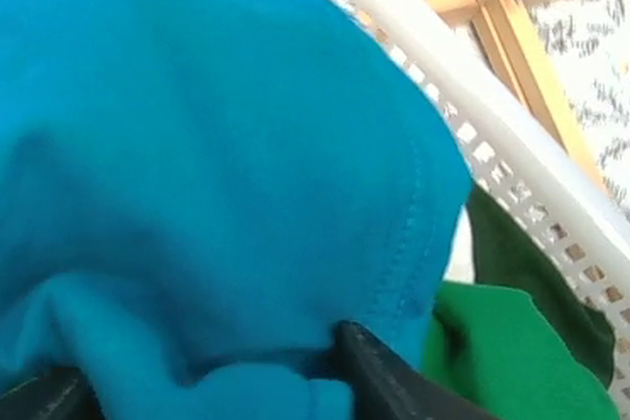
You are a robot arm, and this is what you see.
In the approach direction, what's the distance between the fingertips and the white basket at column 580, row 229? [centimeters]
8.5 centimeters
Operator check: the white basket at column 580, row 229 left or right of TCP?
right
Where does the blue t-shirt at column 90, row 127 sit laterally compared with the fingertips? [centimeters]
2.3 centimeters to the left
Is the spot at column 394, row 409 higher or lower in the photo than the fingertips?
lower
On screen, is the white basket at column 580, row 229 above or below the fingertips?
above
